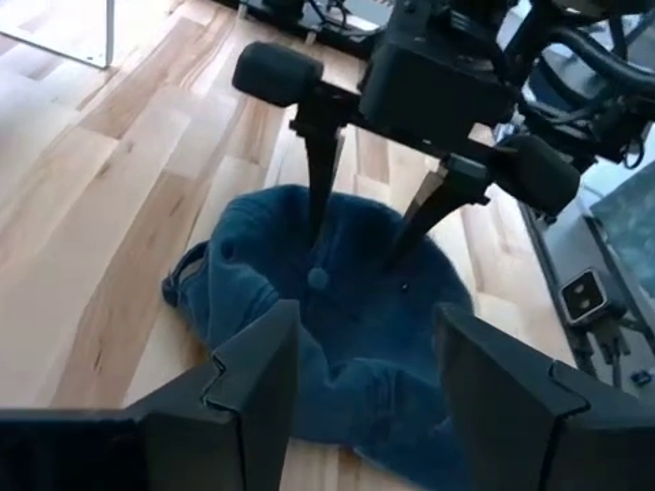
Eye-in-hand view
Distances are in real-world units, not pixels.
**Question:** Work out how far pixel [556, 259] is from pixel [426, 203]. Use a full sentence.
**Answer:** Going straight from pixel [556, 259] to pixel [426, 203] covers 13.5 inches.

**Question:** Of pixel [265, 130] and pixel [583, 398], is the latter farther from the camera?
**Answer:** No

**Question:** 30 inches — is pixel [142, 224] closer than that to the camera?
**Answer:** Yes

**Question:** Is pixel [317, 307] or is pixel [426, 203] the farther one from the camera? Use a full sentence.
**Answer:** Checking pixel [317, 307] against pixel [426, 203], the farther from the camera turns out to be pixel [317, 307].

